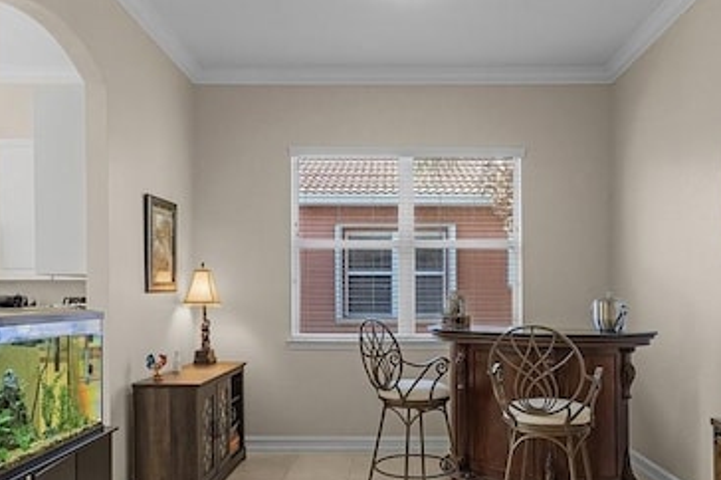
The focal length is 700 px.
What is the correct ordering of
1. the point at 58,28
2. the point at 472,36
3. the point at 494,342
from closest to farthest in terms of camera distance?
the point at 58,28
the point at 494,342
the point at 472,36

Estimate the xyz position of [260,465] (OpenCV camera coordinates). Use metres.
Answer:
(-0.74, 1.67, 5.08)

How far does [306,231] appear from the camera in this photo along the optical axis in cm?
572

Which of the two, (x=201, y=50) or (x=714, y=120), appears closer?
(x=714, y=120)

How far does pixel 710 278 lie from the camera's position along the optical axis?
12.8 feet

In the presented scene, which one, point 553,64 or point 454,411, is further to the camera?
point 553,64

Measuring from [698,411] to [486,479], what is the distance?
1.25 metres

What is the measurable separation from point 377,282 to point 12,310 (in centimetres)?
379

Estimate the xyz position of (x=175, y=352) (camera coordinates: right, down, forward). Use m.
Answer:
(-1.30, 0.78, 4.81)

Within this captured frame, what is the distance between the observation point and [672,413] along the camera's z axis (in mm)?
4360

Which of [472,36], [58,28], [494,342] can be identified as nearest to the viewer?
[58,28]

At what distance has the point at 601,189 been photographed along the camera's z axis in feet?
18.6

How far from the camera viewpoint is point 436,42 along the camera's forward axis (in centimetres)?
502

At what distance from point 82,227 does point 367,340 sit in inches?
93.2

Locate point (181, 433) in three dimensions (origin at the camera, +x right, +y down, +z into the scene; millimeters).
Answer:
(-1060, 1140, 4030)

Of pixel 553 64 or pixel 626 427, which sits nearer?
pixel 626 427

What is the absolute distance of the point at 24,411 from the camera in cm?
210

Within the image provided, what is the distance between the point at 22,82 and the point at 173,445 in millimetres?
3162

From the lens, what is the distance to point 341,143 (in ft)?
18.6

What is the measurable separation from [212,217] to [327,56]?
5.06ft

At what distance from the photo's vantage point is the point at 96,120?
12.4 ft

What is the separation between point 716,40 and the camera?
3.89 metres

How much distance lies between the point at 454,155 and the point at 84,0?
10.2 feet
